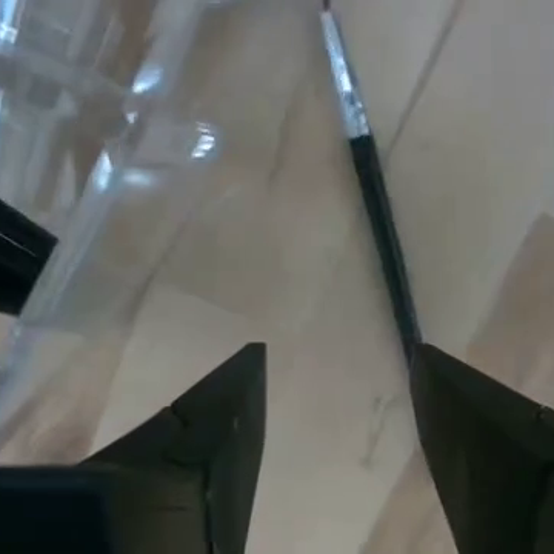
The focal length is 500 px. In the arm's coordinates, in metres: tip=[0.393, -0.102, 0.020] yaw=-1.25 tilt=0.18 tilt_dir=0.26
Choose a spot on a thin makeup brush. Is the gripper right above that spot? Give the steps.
Thin makeup brush: at (347, 86)
Where the gripper would land: (332, 329)
Offset right in the image ≈ 0.004 m
Offset up in the image ≈ 0.065 m
Image right, in the arm's axes = (cos(yaw), sin(yaw)) = (cos(-1.25), sin(-1.25)) = (0.315, -0.949)
Image up, in the arm's axes = (-sin(yaw), cos(yaw)) = (0.949, 0.315)
Move = offset right × image right + offset up × image up = 0.004 × (0.315, -0.949) + 0.065 × (0.949, 0.315) = (0.063, 0.017) m
New position = tip + move = (0.393, -0.102) + (0.063, 0.017) = (0.456, -0.085) m
Distance to move = √(0.063² + 0.017²) = 0.065 m
Lined up (within 0.02 m)? 0.065 ≥ 0.02, so no
